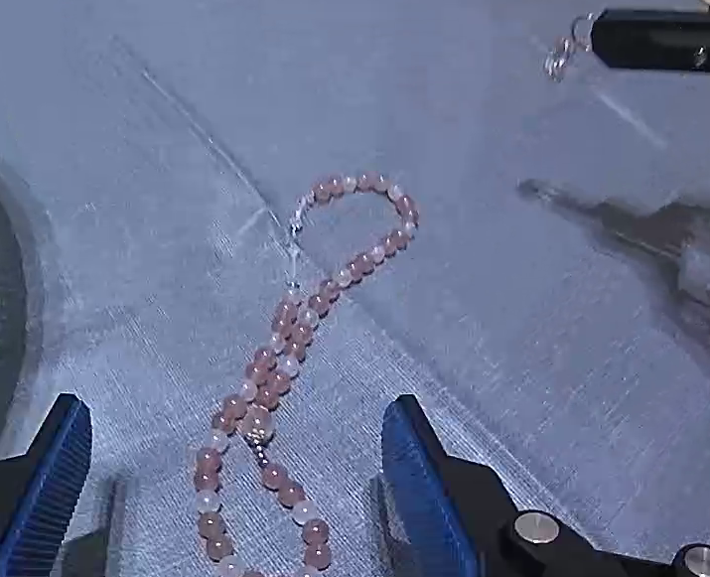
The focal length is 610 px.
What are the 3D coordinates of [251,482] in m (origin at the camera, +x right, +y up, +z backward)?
(-0.024, -0.048, -0.144)

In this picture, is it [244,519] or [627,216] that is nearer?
[244,519]

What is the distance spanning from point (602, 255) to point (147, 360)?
165mm

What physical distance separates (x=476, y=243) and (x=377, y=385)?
0.068 meters

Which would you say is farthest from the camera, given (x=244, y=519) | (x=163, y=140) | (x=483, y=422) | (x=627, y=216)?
(x=627, y=216)

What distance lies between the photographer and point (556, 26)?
33.9cm

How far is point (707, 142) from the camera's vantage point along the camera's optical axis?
0.957 ft

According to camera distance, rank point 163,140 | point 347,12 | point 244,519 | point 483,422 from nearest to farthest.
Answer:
point 244,519, point 483,422, point 163,140, point 347,12

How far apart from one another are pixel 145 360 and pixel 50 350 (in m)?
0.027

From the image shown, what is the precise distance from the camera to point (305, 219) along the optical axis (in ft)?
0.661

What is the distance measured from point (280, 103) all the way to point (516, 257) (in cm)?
11.1

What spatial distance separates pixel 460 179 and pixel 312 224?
0.065 metres

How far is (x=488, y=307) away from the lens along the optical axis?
0.193 m

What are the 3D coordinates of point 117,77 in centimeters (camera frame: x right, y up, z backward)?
(-9.7, 8.8, -23.0)

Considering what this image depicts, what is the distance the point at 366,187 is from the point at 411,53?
10.4 cm

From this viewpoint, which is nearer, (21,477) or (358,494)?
(21,477)

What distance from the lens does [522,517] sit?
0.272 ft

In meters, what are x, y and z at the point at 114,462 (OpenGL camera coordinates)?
(-0.058, -0.044, -0.139)

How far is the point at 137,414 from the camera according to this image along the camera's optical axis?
148mm

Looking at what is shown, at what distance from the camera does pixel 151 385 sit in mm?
154

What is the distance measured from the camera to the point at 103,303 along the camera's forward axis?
16.5 cm

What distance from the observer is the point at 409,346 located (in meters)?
0.179

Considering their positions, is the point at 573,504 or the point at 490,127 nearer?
the point at 573,504
